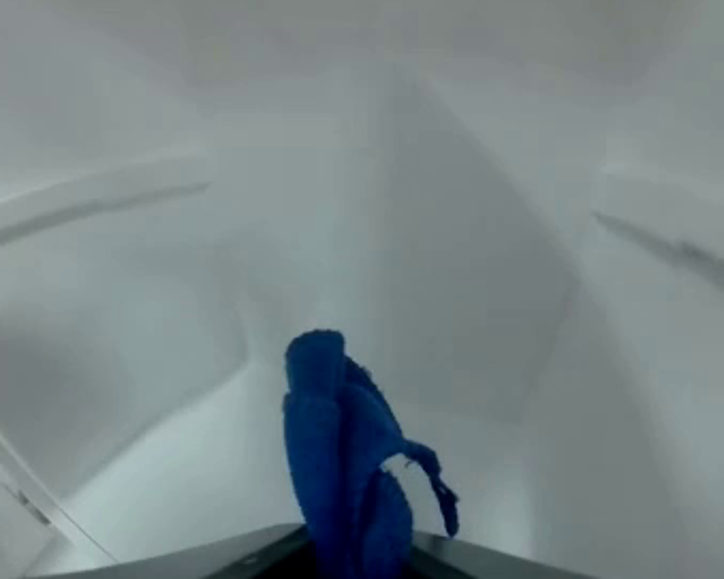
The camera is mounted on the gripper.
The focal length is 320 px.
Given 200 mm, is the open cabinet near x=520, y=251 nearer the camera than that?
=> Yes.
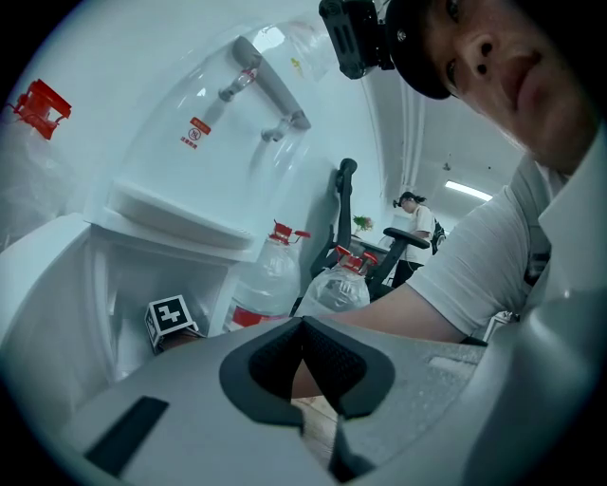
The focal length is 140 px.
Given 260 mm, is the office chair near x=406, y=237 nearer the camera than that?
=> No.
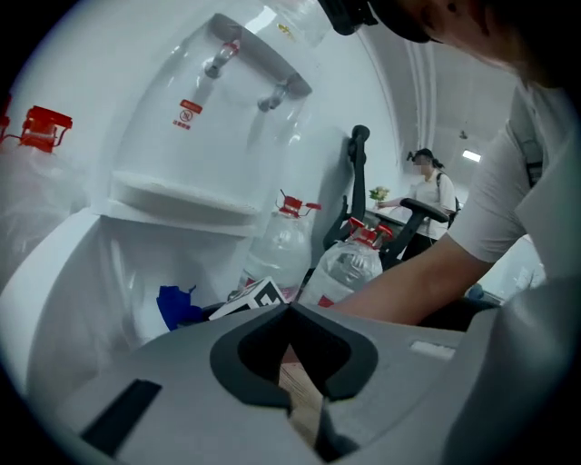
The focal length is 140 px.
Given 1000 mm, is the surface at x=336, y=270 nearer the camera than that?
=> Yes.
